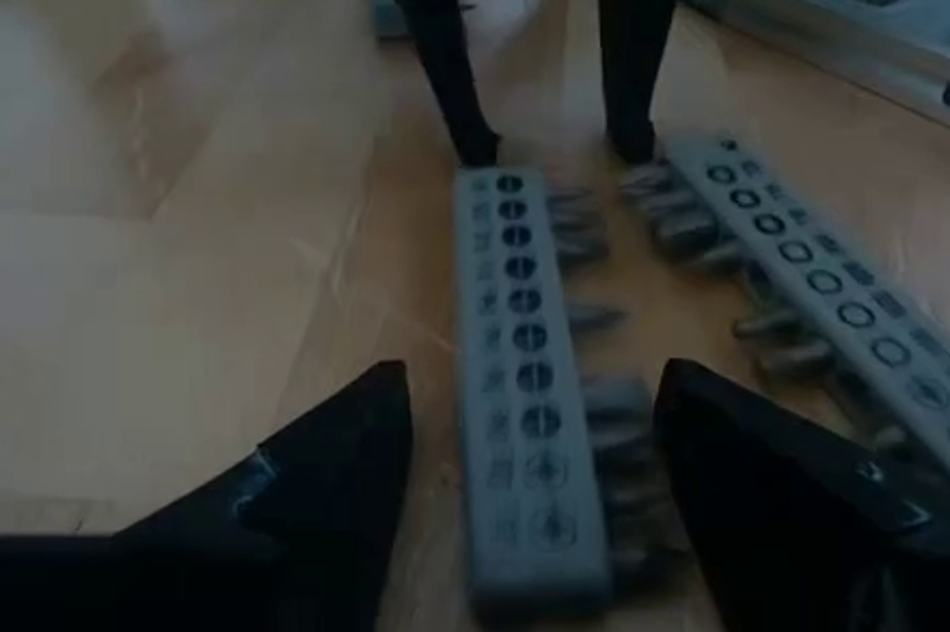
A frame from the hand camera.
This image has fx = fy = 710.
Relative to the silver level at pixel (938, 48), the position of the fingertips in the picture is lower.
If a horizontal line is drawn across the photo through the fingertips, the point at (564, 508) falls below it.
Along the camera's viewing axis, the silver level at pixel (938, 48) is 16.1cm out.
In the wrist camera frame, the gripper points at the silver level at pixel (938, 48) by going up.
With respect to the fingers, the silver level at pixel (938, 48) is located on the right.
